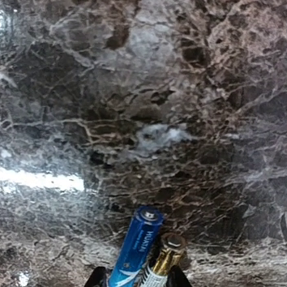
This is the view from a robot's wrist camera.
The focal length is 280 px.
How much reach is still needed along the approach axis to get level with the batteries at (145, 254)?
Looks like 0.006 m.
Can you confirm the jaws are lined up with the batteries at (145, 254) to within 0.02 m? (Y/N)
Y.
